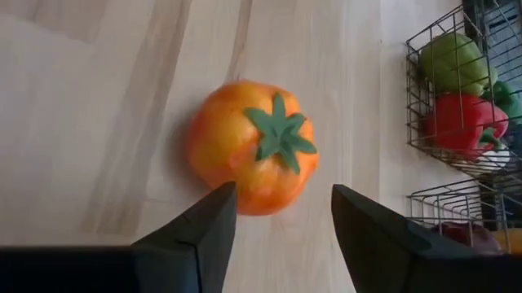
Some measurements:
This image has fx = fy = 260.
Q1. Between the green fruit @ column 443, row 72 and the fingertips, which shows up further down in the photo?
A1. The fingertips.

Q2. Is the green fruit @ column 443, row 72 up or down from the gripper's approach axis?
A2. Up.

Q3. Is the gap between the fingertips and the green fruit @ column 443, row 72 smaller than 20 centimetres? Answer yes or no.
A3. No.

